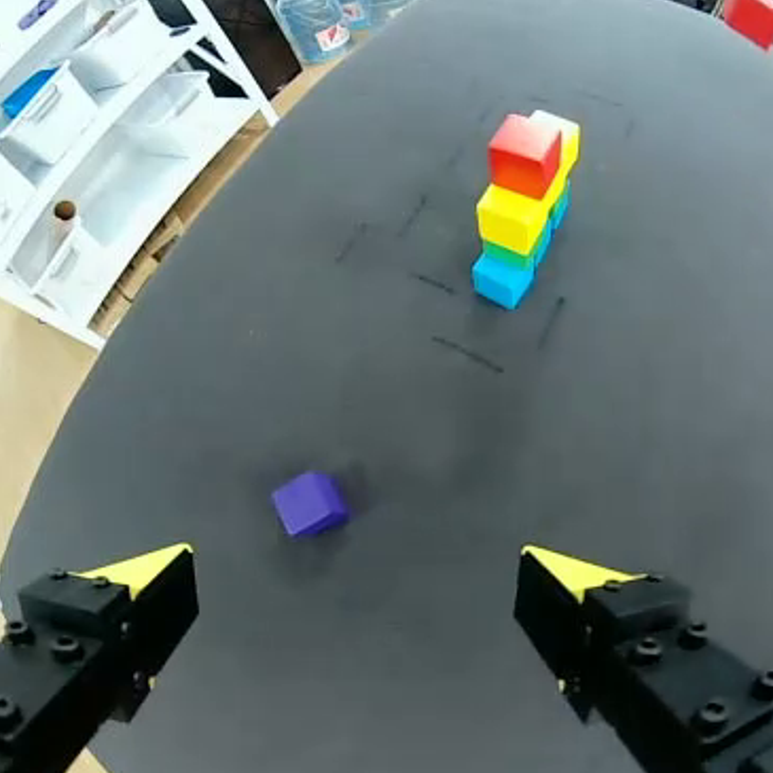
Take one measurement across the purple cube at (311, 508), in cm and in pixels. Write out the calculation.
Physical size ≈ 3.4 cm
Edges: (297, 480), (322, 531)
Apparent size = sqrt((322 - 297)^2 + (531 - 480)^2) = 57 px
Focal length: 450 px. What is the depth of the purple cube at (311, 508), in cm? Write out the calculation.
Depth = focal length * physical size / apparent size = 450 * 3.4 / 57 = 26.8 cm
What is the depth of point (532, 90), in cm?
33.8
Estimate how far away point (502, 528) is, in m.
0.244
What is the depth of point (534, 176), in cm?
18.7
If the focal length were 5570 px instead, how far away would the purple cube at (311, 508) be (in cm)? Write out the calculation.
Depth = focal length * physical size / apparent size = 5570 * 3.4 / 57 = 332.2 cm
